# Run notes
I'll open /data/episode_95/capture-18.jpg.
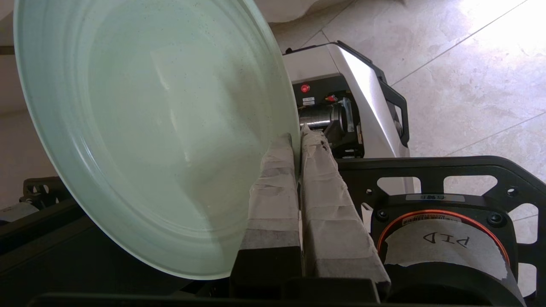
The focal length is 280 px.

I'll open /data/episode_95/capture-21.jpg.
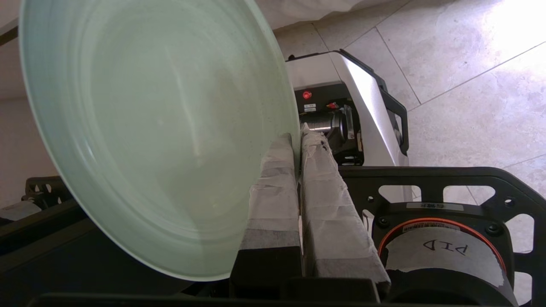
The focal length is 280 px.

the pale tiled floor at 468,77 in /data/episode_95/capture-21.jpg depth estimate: 37 in
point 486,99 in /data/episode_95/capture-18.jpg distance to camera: 37 in
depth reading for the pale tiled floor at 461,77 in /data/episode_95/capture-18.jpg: 37 in
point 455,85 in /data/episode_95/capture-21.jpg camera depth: 38 in
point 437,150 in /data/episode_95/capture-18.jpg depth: 41 in
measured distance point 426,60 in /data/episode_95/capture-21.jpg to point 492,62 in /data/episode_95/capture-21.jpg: 7 in
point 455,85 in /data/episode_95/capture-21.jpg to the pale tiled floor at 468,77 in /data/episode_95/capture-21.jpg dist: 2 in
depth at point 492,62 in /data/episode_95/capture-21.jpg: 35 in
